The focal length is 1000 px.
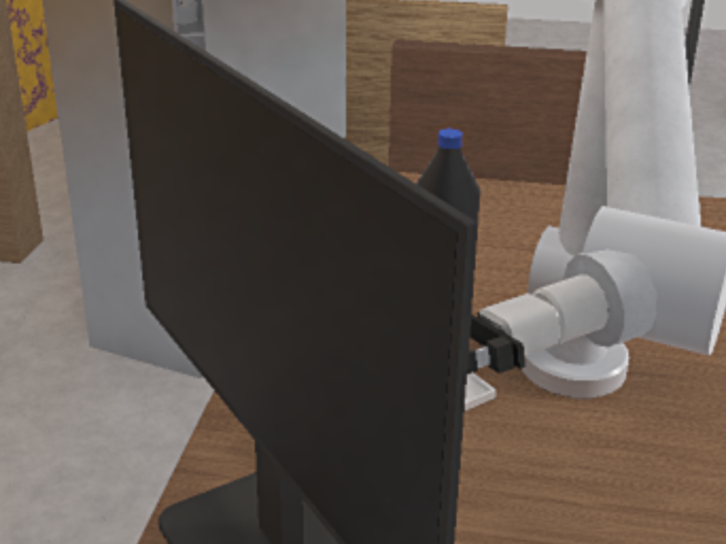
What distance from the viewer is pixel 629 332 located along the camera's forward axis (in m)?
0.84

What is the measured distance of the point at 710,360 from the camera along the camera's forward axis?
4.548 ft

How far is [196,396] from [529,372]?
1.28 metres

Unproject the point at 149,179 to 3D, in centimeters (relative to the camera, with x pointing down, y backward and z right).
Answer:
(-10.0, -107.5, -23.1)

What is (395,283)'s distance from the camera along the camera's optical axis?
2.207ft

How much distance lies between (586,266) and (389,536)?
0.28 m

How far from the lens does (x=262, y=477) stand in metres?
1.03

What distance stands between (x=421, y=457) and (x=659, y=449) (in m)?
0.61

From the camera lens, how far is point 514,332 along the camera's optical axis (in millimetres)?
799

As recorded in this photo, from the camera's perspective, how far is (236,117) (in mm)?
832

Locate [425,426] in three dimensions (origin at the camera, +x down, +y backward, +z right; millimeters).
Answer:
(105, -688, 43)

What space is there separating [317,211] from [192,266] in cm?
31.6

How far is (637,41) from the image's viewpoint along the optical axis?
100.6cm

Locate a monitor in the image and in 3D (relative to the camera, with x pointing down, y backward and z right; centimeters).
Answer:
(302, 345), at (6.1, -83.4, -5.0)

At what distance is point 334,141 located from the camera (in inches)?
27.44
